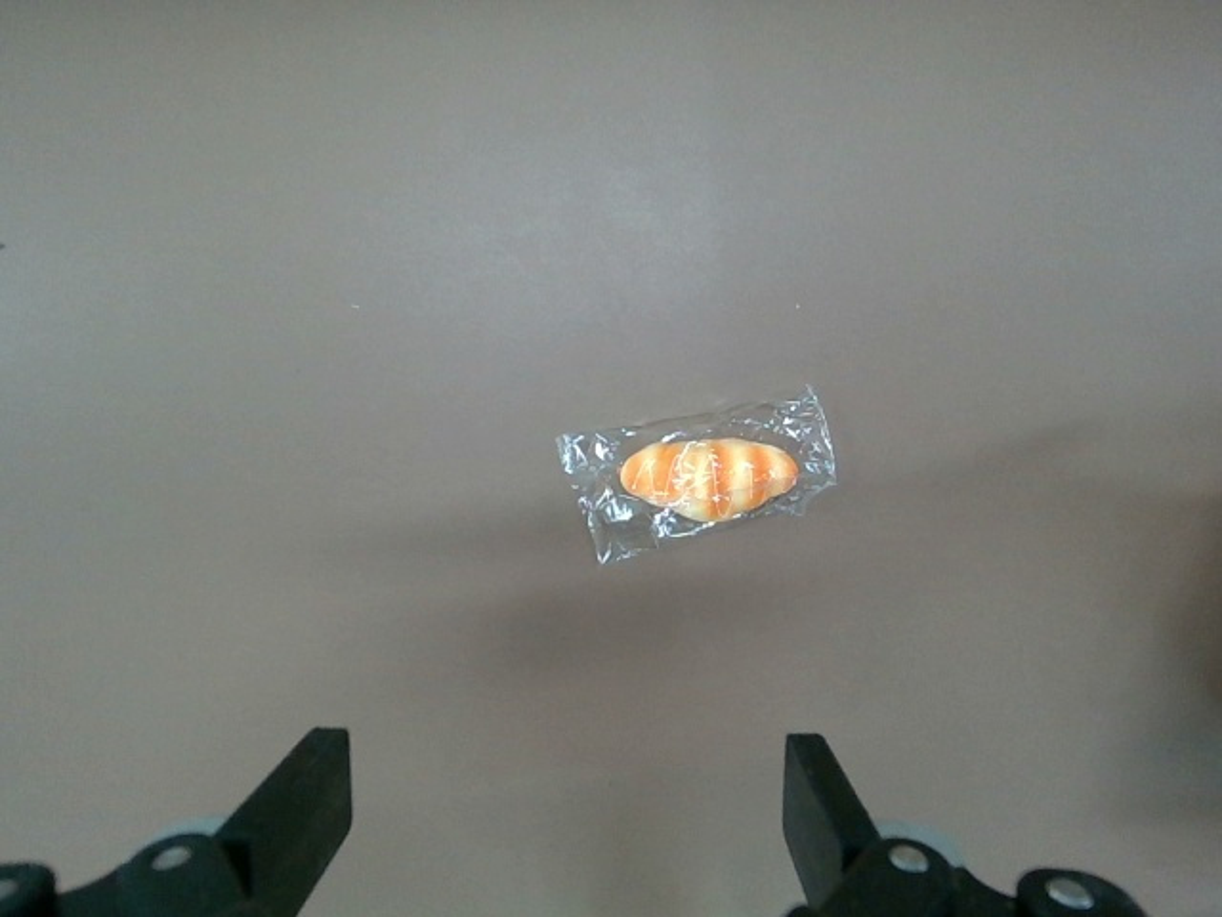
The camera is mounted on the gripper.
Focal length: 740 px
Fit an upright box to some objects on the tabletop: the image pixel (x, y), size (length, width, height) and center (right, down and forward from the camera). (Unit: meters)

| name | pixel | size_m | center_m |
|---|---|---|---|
| plastic wrapped bread | [638, 488] | [0.199, 0.100, 0.031] | [0.070, 0.012, 0.557] |

